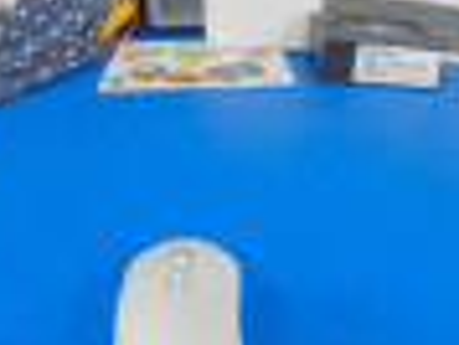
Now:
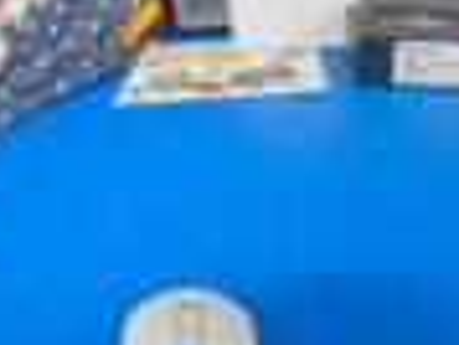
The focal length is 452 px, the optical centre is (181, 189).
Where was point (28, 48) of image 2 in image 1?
[16, 34]
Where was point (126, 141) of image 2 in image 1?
[114, 123]
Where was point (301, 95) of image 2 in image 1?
[271, 89]
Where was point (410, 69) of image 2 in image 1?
[369, 70]
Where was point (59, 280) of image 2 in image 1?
[69, 241]
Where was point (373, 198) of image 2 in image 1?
[344, 173]
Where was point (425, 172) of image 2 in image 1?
[386, 154]
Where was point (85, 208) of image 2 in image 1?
[84, 179]
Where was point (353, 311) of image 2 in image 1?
[339, 260]
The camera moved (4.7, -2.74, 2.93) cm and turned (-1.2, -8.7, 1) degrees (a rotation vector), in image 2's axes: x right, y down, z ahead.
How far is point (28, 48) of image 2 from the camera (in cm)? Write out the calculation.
Match in image 1: (16, 34)
Lens distortion: too large to triangulate
Depth ≈ 43.2 cm
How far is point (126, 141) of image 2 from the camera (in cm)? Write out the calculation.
Match in image 1: (114, 123)
Lens distortion: small
Corrected for the turn = (114, 123) rotated by (1.2, 8.7, -1) degrees = (182, 115)
Parallax in x = 182 − 126 = 56 px
Pixels from centre = 182 − 181 = 1 px
Depth = (focal length × move right − pixels from centre × move ahead) ÷ parallax = (452 × 4.7 − 1 × 2.93) ÷ 56 = (2124.4 − 2.93) ÷ 56 = 2121.47 ÷ 56 = 37.9 cm
